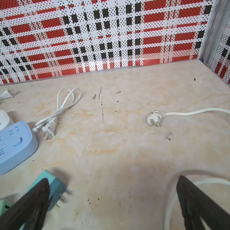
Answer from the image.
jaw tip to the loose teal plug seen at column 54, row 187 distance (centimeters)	15.4
